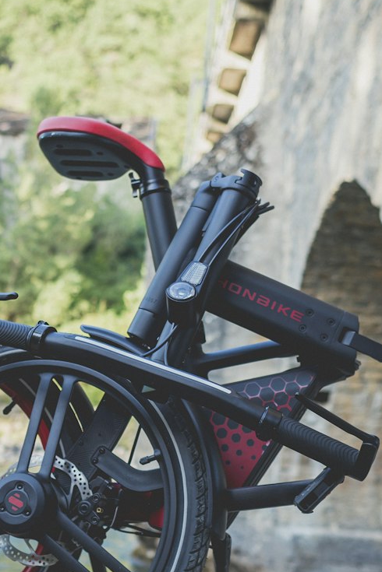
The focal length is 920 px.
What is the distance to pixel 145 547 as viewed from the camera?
10674mm

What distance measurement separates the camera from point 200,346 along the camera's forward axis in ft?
7.68

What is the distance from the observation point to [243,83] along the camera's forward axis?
16089 millimetres

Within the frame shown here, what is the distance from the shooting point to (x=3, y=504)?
2015 millimetres

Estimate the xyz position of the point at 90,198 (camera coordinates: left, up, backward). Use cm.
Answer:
(376, 326, -3454)

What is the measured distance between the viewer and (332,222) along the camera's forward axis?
8.19 metres

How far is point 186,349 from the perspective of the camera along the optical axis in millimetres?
2168

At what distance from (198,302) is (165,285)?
13cm

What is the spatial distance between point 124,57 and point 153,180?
5866cm

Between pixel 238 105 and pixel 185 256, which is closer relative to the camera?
pixel 185 256

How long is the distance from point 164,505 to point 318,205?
6463mm

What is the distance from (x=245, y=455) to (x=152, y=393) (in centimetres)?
27

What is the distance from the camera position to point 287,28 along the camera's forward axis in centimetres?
1085

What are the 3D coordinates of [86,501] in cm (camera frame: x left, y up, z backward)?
(24, -50, -210)

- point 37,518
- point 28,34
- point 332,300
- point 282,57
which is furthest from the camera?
point 28,34

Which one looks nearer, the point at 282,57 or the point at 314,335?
the point at 314,335

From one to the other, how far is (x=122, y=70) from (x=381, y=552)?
50.4m

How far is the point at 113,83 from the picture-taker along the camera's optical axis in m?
56.0

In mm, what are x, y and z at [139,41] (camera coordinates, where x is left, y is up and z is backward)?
(3315, 15337, -59518)

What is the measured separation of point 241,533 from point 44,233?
24.7 m

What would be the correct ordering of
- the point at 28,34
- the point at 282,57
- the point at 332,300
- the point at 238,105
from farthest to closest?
the point at 28,34 > the point at 238,105 > the point at 282,57 > the point at 332,300

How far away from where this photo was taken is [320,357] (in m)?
2.19

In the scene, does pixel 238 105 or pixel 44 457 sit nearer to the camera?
pixel 44 457
